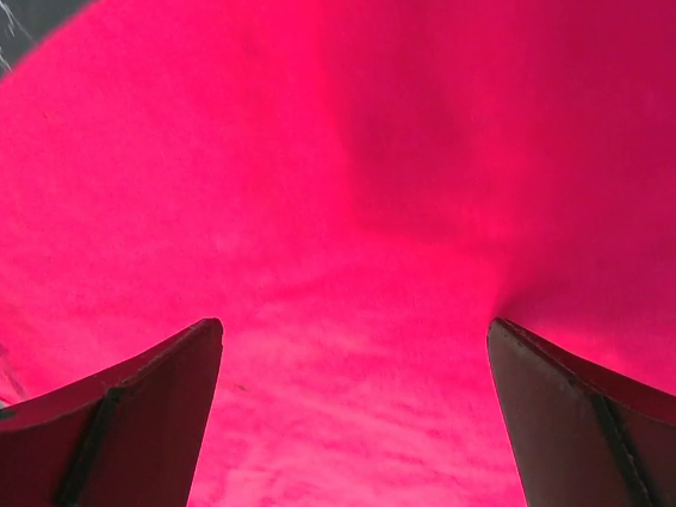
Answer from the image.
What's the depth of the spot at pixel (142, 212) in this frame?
198 mm
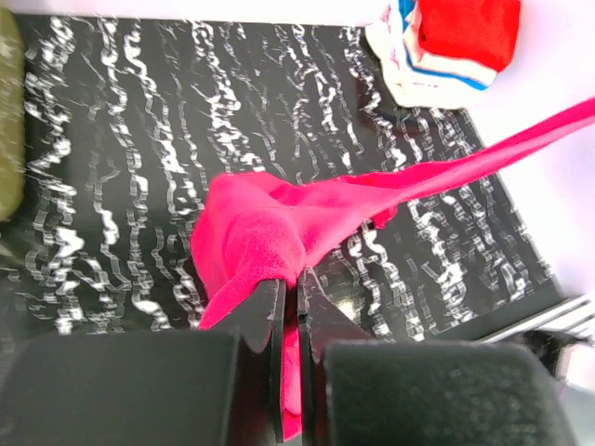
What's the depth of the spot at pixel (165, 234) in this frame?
540 mm
